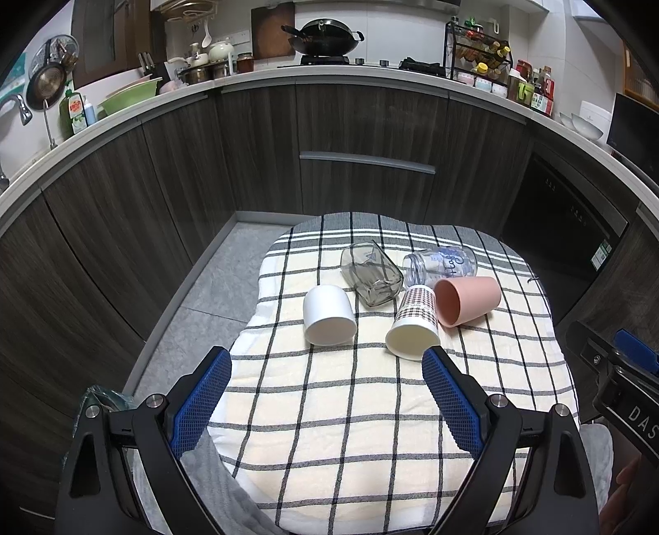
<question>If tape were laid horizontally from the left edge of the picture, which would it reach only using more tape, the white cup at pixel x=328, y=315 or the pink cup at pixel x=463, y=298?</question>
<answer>the pink cup</answer>
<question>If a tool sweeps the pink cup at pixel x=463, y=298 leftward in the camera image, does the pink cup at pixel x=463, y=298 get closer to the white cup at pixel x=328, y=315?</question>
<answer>yes</answer>
